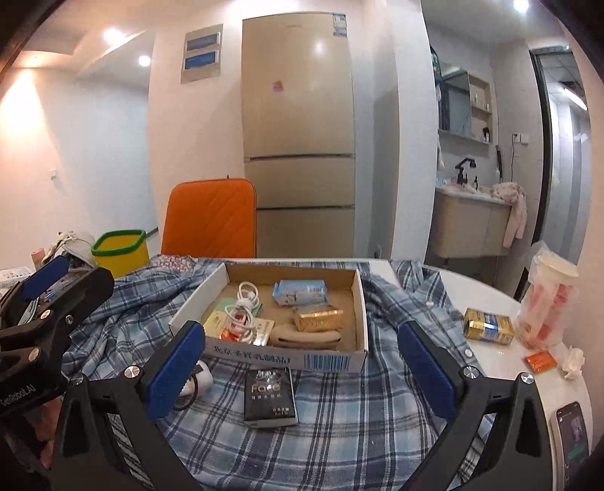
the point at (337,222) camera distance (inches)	43.3
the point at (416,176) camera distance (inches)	42.1
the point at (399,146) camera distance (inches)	39.9
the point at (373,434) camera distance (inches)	6.3
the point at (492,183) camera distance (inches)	55.1
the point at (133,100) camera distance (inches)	80.2
